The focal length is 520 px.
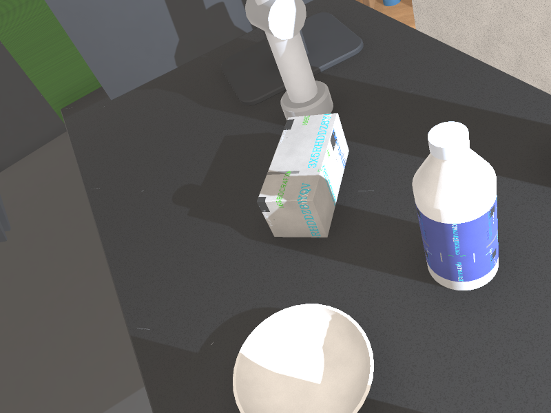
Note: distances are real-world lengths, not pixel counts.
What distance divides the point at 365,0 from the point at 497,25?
1.630 ft

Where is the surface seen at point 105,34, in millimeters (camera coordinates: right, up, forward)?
(-248, 251, 755)

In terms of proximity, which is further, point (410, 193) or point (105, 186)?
point (105, 186)

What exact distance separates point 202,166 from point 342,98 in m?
0.23

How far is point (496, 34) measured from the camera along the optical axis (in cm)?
106.5

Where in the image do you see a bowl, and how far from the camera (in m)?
(304, 363), 0.488 m

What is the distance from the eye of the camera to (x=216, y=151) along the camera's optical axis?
2.523ft

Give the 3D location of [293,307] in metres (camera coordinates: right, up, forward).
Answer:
(0.018, -0.098, 0.501)

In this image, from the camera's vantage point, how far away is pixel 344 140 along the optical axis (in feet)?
2.15

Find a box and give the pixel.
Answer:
[304,177]

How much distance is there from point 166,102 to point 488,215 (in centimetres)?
64.2

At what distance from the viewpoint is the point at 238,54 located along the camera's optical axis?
926 mm

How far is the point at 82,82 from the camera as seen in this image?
3.354ft

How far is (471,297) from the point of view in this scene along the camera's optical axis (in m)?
0.48

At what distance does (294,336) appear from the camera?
0.51m

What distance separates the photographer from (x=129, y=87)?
2.674 ft

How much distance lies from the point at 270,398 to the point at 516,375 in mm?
213

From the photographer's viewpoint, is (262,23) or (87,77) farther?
(87,77)

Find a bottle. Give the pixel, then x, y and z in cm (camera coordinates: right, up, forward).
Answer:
(457, 210), at (14.5, -0.3, 41.0)

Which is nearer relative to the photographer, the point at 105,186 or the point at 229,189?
the point at 229,189

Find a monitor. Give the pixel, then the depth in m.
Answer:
(185, 34), 0.793 m
